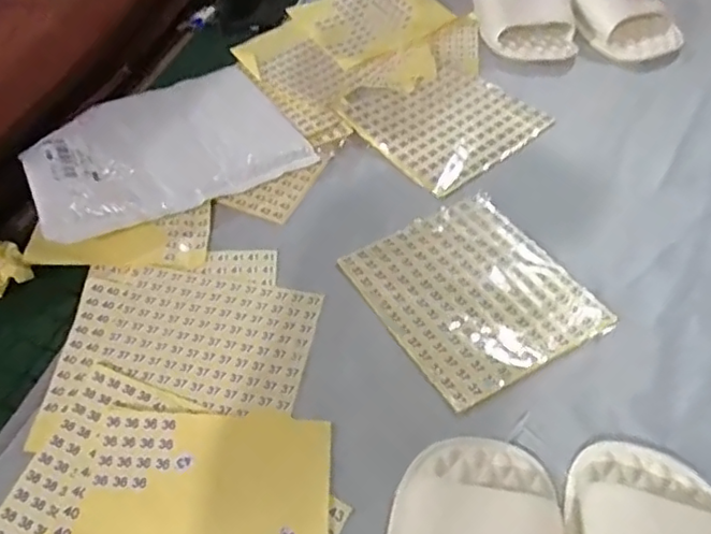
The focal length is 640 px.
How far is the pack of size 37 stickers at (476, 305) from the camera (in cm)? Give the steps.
Opposite edges: (420, 218), (537, 369)
True size ~ 16.0 cm
Size in pixels = sqrt((537 - 420)**2 + (369 - 218)**2) = 191 px
Depth = focal length * true size / size in pixels = 640 * 16.0 / 191 = 53.6 cm
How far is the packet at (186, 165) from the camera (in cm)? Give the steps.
Opposite edges: (29, 191), (284, 117)
True size ~ 27.3 cm
Size in pixels = sqrt((284 - 29)**2 + (191 - 117)**2) = 266 px
Depth = focal length * true size / size in pixels = 640 * 27.3 / 266 = 65.7 cm
